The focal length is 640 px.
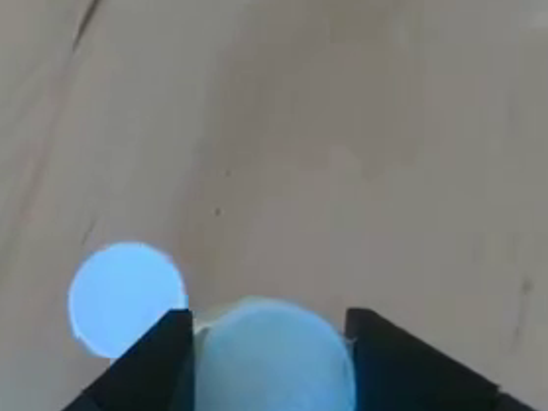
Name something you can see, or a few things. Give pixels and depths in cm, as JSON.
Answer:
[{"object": "white cap", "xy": [268, 386], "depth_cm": 9.4}]

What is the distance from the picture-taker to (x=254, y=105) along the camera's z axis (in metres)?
0.22

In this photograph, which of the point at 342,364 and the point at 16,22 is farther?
the point at 16,22

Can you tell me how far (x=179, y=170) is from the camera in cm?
20.9

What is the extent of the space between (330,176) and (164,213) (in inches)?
2.23

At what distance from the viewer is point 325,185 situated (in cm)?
21.4

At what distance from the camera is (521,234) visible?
0.22m

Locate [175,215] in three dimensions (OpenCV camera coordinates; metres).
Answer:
(-0.033, 0.003, 0.206)

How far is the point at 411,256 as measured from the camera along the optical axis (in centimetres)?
21.2

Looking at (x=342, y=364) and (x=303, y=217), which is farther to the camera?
(x=303, y=217)

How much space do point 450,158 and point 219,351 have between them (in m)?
0.15

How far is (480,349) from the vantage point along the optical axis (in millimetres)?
209

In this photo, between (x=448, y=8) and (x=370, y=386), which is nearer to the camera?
(x=370, y=386)

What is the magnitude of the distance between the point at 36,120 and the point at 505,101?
15.9cm

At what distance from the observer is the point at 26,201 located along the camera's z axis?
7.92 inches

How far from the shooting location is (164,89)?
0.701 ft

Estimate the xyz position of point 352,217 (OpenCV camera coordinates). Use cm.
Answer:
(2.5, 0.4, 21.2)

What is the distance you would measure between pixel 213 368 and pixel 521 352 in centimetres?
14.8
